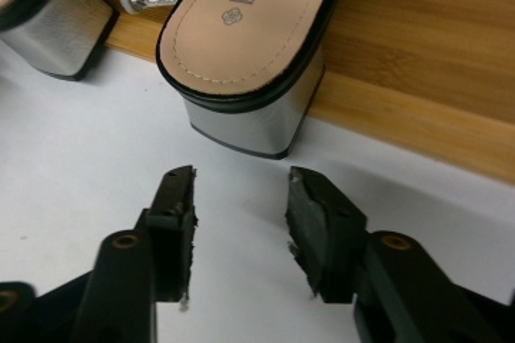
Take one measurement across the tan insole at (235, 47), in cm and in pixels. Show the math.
True span ≈ 4.9 cm
Opposite edges: (160, 47), (299, 47)
Span in pixels = 299 - 160 = 139 px
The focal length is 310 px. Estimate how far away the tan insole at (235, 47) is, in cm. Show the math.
Distance from the camera = focal length · true span / span in pixels = 310 · 4.9 / 139 = 10.9 cm
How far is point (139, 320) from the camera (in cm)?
4.8
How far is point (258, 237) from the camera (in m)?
0.145
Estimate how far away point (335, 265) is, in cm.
7.3
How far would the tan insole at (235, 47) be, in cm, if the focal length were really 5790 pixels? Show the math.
Distance from the camera = focal length · true span / span in pixels = 5790 · 4.9 / 139 = 204.1 cm
